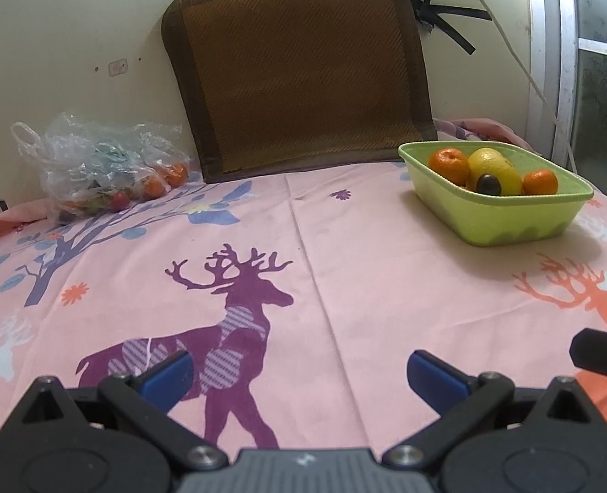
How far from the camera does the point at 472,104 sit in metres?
0.524

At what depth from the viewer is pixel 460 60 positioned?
1.582ft

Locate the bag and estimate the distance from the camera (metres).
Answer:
(102,170), 0.403 metres

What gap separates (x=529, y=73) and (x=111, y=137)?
75.8 centimetres

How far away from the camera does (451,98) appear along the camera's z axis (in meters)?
0.514

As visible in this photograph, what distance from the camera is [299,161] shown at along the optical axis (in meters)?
0.474

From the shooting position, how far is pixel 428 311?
0.204 meters

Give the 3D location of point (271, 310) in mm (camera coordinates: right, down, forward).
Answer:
(-21, 42, 218)

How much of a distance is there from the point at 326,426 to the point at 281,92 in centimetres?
45.1

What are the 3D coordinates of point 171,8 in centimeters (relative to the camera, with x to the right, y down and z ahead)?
(-19.1, -35.4, 38.2)

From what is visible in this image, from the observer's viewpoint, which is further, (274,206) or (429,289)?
(274,206)

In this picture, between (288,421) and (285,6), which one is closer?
(288,421)

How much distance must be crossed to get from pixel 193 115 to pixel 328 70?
21.2 centimetres

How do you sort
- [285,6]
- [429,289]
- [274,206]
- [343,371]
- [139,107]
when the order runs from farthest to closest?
[139,107] → [285,6] → [274,206] → [429,289] → [343,371]

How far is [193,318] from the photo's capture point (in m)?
0.219

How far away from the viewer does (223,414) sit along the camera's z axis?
0.509ft

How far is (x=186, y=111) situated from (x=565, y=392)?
1.761ft

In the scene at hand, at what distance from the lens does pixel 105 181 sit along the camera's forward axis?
407 millimetres
